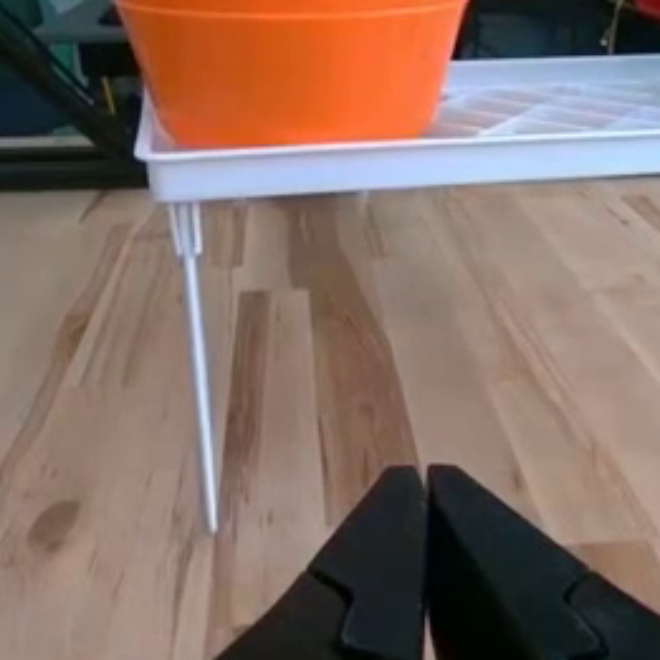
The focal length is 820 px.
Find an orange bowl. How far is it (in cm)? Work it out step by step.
Location: (261, 79)
Endpoints: (143, 73), (444, 71)
Apparent size = sqrt((444 - 143)^2 + (73 - 71)^2) = 301 px
Physical size ≈ 10.2 cm
Depth = focal length * physical size / apparent size = 820 * 10.2 / 301 = 27.8 cm
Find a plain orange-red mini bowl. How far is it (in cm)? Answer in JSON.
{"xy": [317, 1], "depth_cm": 24.3}
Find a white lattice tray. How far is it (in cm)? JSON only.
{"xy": [575, 137], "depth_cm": 26.9}
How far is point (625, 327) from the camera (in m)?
0.484
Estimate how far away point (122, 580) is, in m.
0.306
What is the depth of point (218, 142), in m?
0.273
